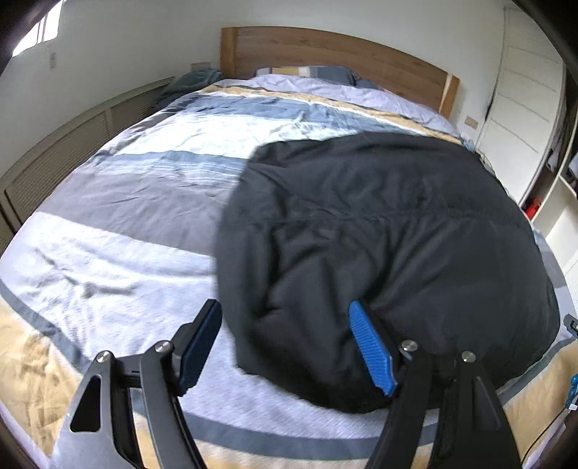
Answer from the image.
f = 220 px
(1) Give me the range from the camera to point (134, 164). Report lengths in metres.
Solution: Close to 0.357 m.
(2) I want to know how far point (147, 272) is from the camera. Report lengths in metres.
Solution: Around 0.200 m.
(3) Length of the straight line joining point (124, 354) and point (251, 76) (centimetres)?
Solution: The distance is about 160.6 cm.
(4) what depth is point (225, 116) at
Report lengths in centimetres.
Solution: Close to 58.3 cm.
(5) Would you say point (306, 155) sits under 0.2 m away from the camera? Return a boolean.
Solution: false
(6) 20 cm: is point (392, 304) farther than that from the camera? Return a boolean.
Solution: false
